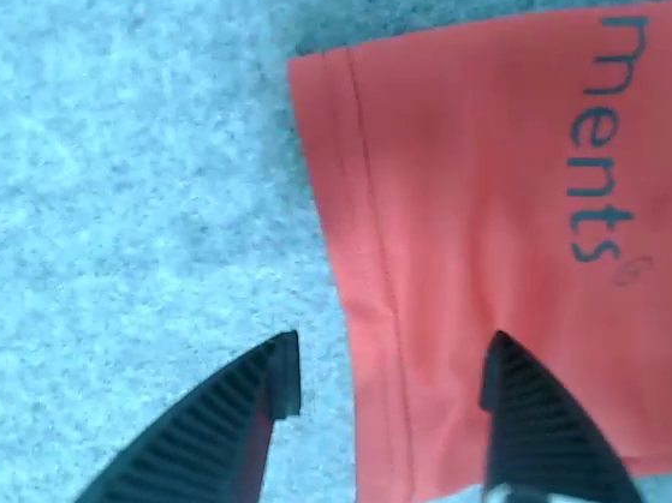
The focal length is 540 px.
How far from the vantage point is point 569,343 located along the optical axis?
0.17 meters

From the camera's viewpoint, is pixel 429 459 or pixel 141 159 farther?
pixel 429 459

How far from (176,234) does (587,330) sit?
0.425 ft

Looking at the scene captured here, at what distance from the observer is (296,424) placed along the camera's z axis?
189 millimetres

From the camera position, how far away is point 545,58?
14.4 centimetres

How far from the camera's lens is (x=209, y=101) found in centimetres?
15.2

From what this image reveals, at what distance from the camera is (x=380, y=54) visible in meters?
0.15

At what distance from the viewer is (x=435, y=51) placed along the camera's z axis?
0.476ft

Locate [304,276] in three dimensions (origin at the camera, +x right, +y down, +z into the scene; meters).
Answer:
(-0.010, 0.008, 0.169)

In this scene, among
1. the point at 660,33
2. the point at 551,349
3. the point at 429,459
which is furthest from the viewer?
the point at 429,459

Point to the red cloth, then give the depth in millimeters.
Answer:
(491, 181), 151 millimeters

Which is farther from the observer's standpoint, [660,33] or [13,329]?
[13,329]

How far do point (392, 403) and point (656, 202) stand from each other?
0.10 m

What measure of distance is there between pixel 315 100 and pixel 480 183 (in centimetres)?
5.1

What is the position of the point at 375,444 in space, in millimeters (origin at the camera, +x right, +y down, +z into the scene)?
(14, 68, 190)

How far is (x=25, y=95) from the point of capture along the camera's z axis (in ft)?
0.50

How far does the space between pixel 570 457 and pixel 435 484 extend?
0.385 feet

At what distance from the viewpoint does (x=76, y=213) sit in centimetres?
16.3
